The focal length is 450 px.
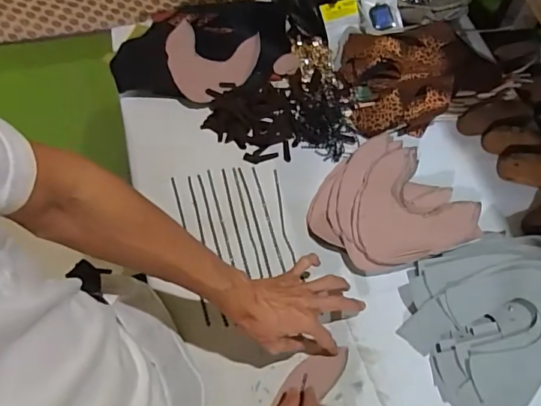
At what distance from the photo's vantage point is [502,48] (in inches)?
32.81

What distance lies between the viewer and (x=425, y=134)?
75.0cm

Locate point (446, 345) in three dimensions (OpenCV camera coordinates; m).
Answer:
(0.237, 0.188, 0.603)

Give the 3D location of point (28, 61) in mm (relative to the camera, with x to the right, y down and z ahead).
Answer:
(-577, -346, 1108)

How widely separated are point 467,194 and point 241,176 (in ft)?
1.21

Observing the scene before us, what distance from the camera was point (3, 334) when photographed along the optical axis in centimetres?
27.6

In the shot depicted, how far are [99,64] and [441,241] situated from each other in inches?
36.76

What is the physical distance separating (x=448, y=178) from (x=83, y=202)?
553 mm

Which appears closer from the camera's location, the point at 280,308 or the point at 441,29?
the point at 280,308

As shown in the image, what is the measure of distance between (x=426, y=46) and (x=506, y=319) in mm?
450

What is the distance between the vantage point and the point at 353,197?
690mm

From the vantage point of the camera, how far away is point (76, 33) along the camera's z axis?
999 mm

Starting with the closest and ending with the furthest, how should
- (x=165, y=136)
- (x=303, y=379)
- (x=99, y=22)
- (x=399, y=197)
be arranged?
(x=303, y=379) < (x=399, y=197) < (x=165, y=136) < (x=99, y=22)

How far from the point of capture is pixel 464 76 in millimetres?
732

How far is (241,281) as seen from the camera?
1.748 feet

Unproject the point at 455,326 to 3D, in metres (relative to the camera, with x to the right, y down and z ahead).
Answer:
(0.253, 0.164, 0.606)

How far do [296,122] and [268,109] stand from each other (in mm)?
54

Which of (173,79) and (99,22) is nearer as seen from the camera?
(173,79)

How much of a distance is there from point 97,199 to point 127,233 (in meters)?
0.04

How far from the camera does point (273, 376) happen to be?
24.76 inches

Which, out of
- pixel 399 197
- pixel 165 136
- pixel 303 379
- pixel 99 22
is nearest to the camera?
pixel 303 379

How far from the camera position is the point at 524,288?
22.52 inches

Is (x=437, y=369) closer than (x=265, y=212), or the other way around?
(x=437, y=369)
